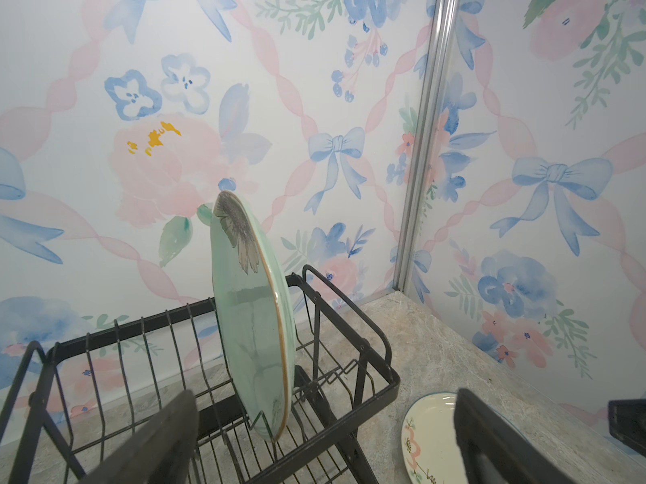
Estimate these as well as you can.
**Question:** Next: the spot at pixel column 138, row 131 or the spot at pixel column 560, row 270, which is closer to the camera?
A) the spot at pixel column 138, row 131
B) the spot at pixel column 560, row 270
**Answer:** A)

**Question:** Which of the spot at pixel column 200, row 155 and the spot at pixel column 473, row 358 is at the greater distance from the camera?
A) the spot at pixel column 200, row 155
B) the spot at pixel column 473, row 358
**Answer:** B)

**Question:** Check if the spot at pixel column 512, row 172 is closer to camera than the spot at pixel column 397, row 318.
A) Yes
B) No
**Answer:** A)

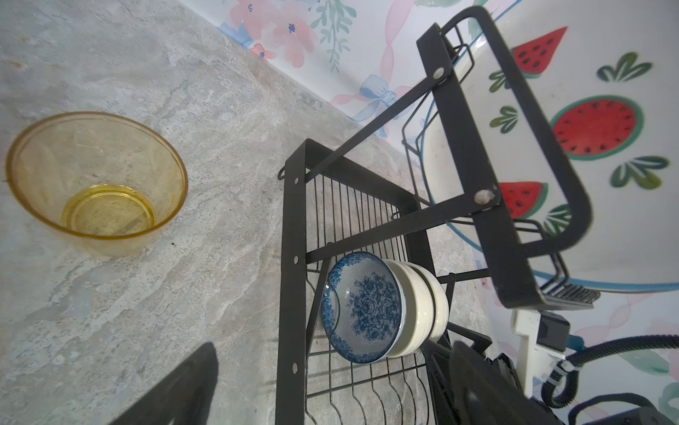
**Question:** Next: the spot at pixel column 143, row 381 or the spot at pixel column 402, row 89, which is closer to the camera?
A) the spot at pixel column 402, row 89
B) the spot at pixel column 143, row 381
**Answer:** B)

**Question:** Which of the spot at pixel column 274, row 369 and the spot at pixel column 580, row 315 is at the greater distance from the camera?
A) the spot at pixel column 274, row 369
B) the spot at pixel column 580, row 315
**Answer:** B)

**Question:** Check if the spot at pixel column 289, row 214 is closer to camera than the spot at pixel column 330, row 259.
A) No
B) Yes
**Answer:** A)

